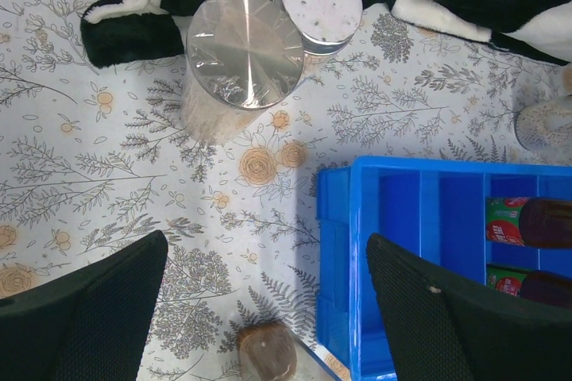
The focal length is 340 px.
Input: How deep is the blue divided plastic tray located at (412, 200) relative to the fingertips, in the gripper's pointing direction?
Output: ~13.5 centimeters.
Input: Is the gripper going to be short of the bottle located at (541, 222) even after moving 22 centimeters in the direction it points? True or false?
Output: False.
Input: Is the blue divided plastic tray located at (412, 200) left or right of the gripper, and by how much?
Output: 14.4 centimeters to the right.
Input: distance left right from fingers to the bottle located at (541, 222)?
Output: 25.9 centimeters to the right.
